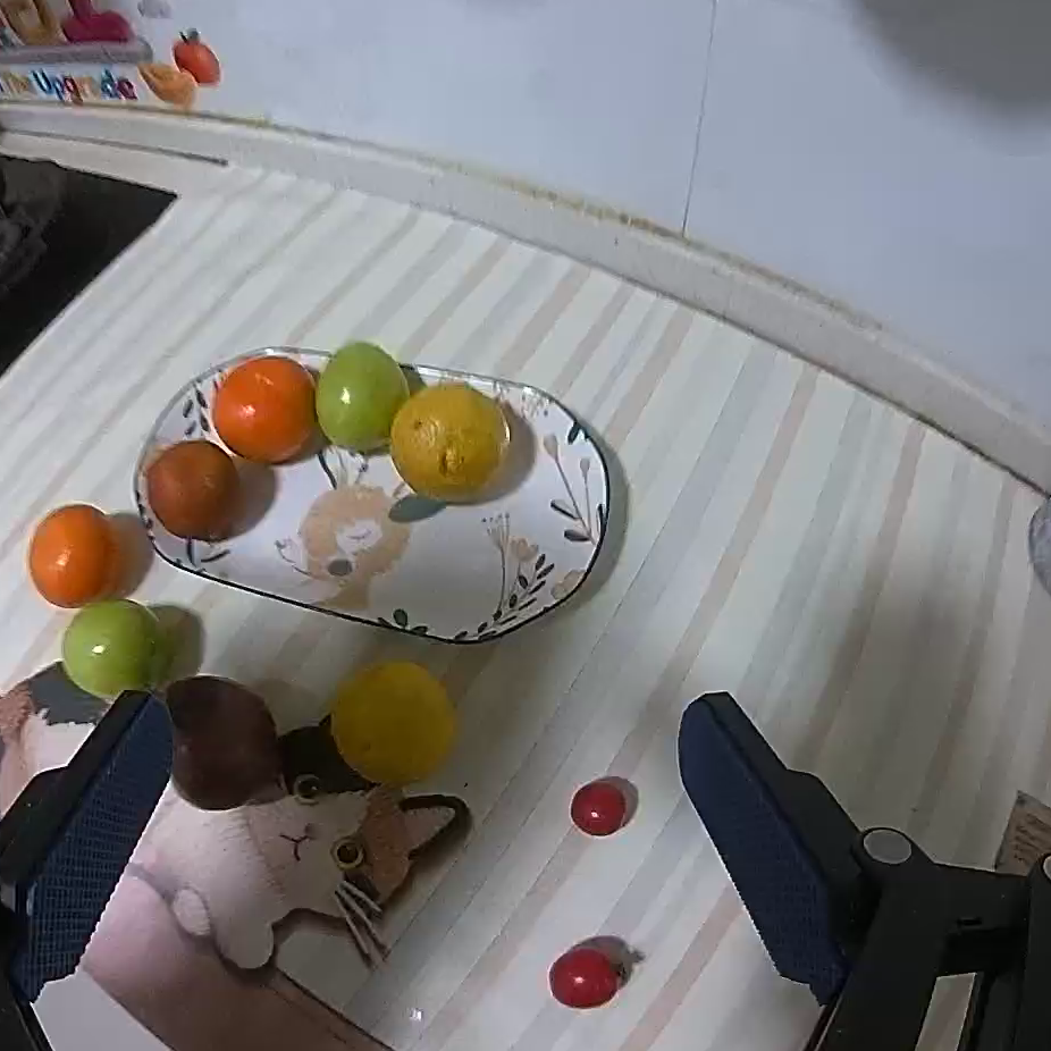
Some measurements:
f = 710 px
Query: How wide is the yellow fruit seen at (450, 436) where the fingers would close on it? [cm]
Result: 5.9cm
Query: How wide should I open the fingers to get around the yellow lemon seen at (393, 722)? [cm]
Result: 5.5cm
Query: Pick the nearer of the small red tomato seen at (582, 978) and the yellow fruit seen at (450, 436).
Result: the small red tomato
